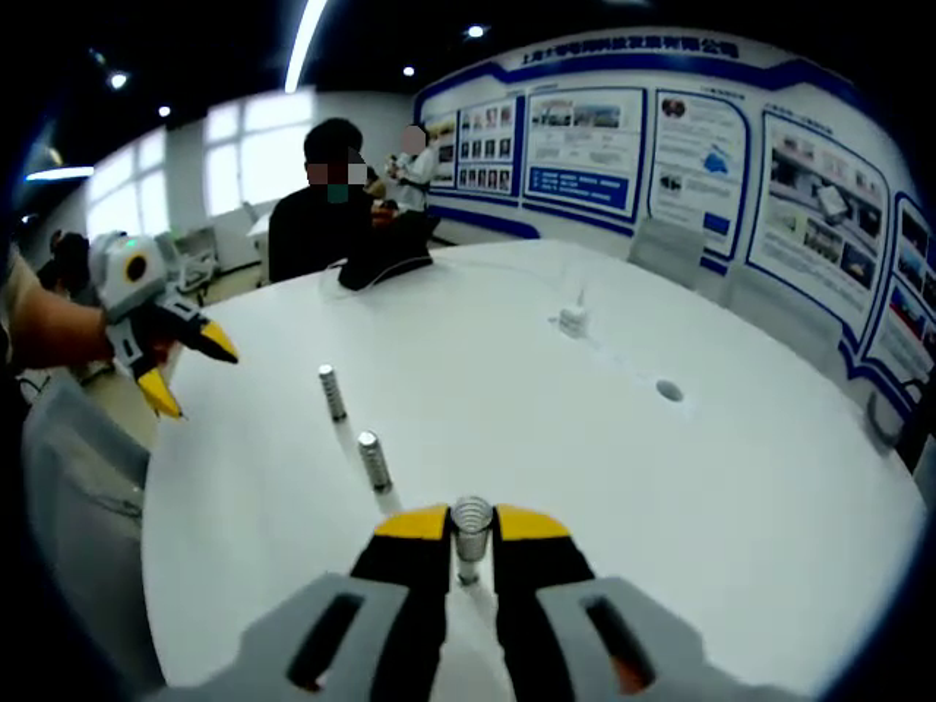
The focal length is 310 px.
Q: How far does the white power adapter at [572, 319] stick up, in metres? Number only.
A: 0.041
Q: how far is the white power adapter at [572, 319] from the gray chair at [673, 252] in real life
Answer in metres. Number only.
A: 1.573
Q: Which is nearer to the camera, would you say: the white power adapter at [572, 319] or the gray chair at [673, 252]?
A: white power adapter
